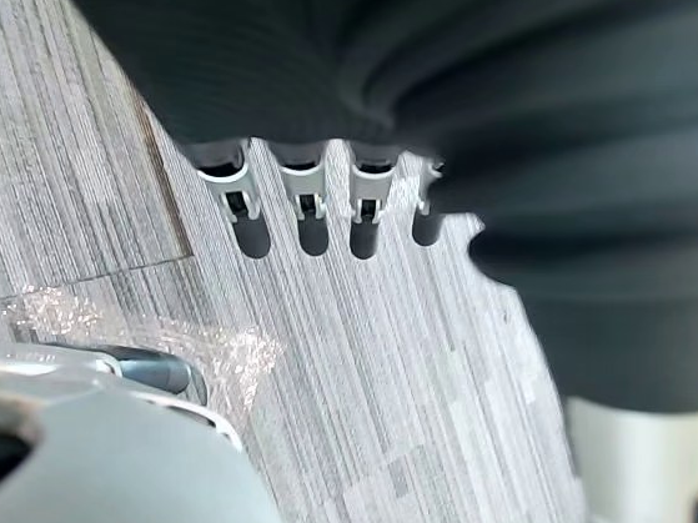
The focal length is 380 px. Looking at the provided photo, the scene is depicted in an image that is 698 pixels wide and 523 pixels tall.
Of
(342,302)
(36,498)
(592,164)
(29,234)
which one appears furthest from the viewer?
(342,302)

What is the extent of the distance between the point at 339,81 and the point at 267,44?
13 millimetres

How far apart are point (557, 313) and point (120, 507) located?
4.28 inches

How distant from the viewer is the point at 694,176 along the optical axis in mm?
49

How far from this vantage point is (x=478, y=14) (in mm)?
49

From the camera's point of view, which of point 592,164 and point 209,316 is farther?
point 209,316

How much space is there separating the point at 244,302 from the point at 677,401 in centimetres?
48.3

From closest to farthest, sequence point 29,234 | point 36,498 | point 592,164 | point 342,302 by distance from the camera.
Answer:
point 592,164 → point 36,498 → point 29,234 → point 342,302

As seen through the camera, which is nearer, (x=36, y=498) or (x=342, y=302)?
(x=36, y=498)

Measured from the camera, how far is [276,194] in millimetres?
537

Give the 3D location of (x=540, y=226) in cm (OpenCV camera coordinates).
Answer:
(3.1, -0.6, 6.3)

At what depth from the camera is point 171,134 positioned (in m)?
0.094

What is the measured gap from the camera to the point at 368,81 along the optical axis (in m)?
0.065

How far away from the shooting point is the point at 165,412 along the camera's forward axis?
5.61 inches

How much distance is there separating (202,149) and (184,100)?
24 mm

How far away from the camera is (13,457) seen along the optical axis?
9.6cm

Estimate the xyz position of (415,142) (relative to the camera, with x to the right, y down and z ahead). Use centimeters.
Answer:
(1.2, -2.1, 6.8)

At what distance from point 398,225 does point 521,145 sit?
56.9 centimetres

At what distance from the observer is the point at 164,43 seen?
2.68 inches

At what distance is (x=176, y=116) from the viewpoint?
85 mm

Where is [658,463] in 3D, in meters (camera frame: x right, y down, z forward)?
(0.053, 0.035, 0.063)

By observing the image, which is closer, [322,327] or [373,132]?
[373,132]
